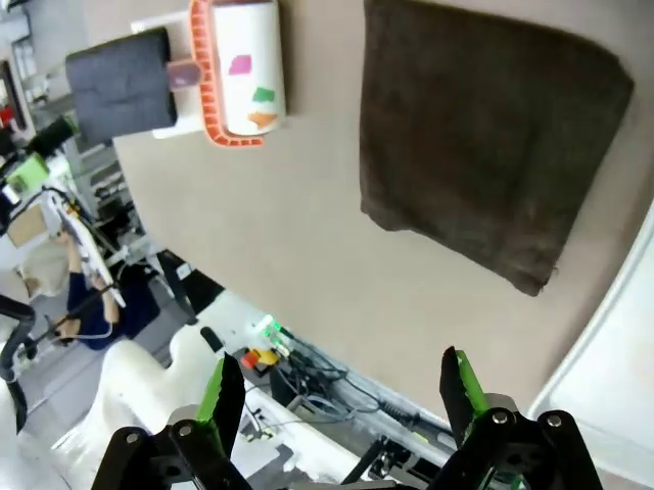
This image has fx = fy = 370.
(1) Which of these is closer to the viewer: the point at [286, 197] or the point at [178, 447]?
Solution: the point at [178, 447]
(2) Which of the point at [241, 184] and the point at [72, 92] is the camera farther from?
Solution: the point at [241, 184]
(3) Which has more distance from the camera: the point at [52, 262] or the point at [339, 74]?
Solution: the point at [52, 262]
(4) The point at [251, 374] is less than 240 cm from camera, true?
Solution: yep
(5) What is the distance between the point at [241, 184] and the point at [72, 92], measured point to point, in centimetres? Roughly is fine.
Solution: 22 cm
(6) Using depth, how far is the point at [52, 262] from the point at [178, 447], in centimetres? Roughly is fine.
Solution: 324 cm
